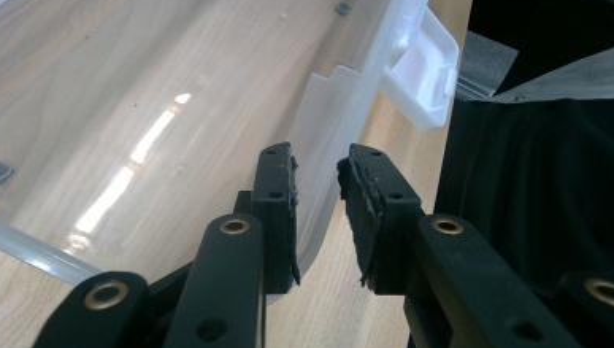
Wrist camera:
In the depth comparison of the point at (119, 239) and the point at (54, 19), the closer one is the point at (119, 239).
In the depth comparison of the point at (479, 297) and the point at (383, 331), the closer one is the point at (479, 297).
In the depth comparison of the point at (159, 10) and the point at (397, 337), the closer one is the point at (397, 337).
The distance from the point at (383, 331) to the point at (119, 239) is 148 millimetres.
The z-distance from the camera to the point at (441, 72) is 194 millimetres.
